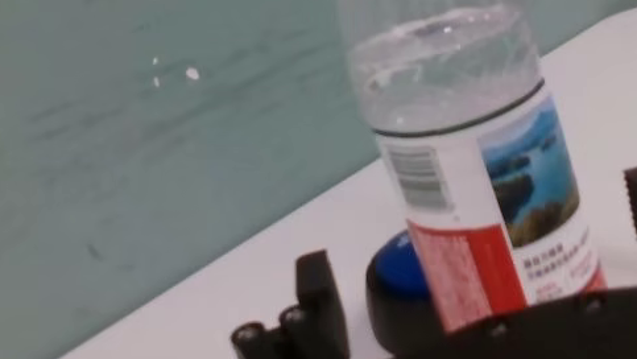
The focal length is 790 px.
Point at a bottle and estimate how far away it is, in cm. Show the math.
Position in the image: (454, 98)
Edges: (355, 93), (531, 37)
Span in the image = sqrt((531 - 355)^2 + (93 - 37)^2) = 185 px
True span: about 6.2 cm
Depth = focal length * true span / span in the image = 790 * 6.2 / 185 = 26.5 cm
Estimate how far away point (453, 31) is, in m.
0.25
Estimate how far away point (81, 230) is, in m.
0.49
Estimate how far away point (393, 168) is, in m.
0.28
